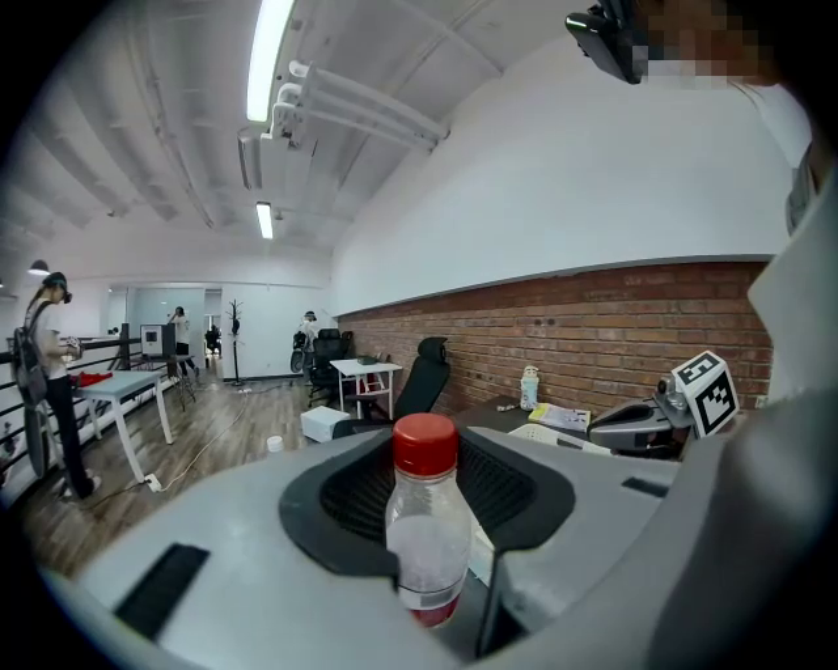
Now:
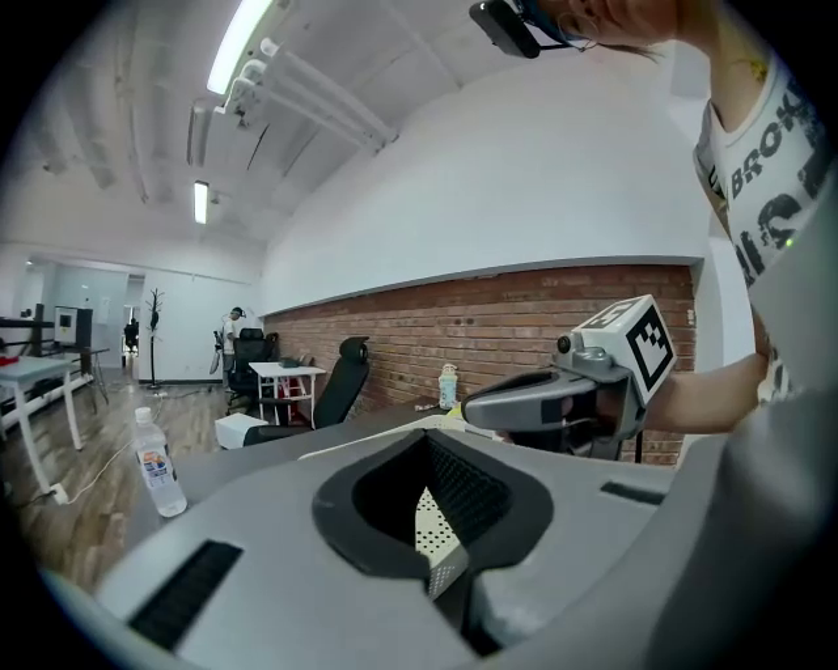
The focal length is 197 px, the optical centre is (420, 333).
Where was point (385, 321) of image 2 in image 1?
[461, 320]
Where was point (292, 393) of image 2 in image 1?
[371, 388]
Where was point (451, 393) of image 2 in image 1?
[532, 394]
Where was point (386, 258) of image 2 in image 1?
[460, 260]
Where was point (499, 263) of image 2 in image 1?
[581, 263]
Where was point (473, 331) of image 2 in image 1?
[554, 332]
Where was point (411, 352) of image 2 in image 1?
[490, 352]
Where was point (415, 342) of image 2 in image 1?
[493, 342]
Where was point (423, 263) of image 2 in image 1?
[500, 264]
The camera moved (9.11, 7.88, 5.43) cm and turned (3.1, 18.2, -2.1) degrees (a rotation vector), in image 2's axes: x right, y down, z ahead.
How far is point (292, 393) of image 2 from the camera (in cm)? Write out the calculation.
Match in image 1: (371, 388)
Lens distortion: too large to triangulate
Depth: about 213.2 cm
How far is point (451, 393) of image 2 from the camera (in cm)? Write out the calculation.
Match in image 1: (532, 394)
Lens distortion: too large to triangulate
Depth: about 94.1 cm
